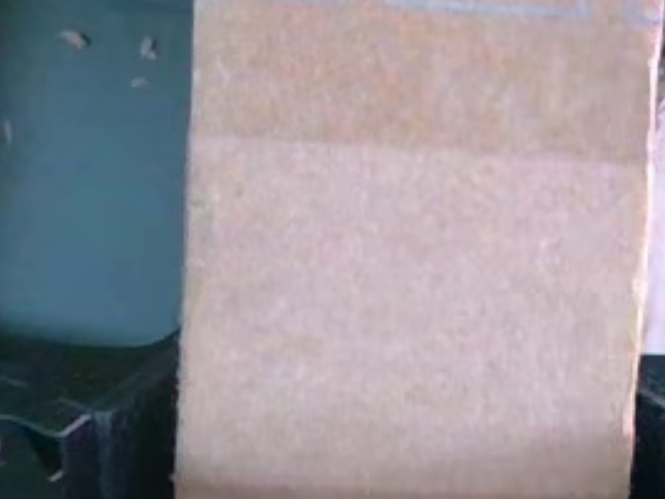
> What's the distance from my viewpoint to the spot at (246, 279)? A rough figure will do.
0.12 m
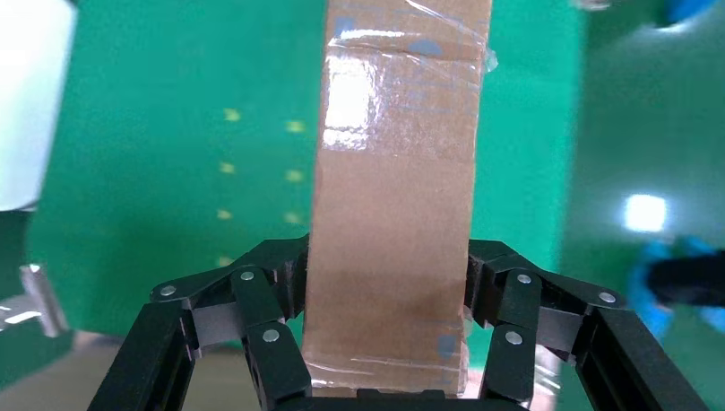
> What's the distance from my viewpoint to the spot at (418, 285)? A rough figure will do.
0.12 m
